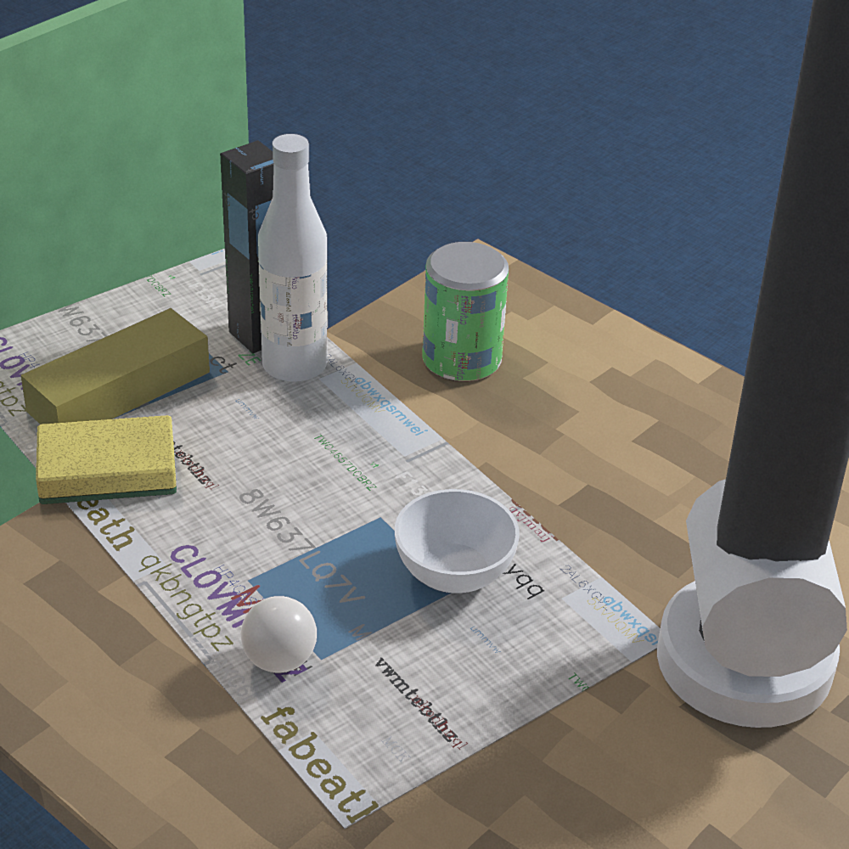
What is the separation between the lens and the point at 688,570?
1391mm

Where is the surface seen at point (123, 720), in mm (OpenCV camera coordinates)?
(-220, 216, 1250)

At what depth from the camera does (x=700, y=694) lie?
1258mm

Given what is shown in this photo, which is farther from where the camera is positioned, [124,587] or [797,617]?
[124,587]

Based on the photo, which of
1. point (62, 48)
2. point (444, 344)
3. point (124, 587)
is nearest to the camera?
point (124, 587)

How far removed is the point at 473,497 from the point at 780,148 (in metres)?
1.93

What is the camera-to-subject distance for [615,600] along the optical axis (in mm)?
1360

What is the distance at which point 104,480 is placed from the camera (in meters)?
1.42

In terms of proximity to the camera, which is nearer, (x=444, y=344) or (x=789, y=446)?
(x=789, y=446)

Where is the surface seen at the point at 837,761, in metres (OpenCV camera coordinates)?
(0.300, 0.244, 1.243)

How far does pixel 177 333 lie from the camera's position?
5.069 ft

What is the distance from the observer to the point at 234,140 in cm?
194.8

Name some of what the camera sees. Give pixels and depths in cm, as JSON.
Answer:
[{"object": "can", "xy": [464, 311], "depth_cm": 151.7}, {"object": "sponge", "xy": [105, 459], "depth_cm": 142.7}]

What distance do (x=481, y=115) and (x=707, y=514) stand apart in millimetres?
2029

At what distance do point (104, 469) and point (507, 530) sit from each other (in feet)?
1.11

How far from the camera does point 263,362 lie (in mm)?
1572

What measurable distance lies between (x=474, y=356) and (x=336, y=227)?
136.5cm

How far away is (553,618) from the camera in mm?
1342
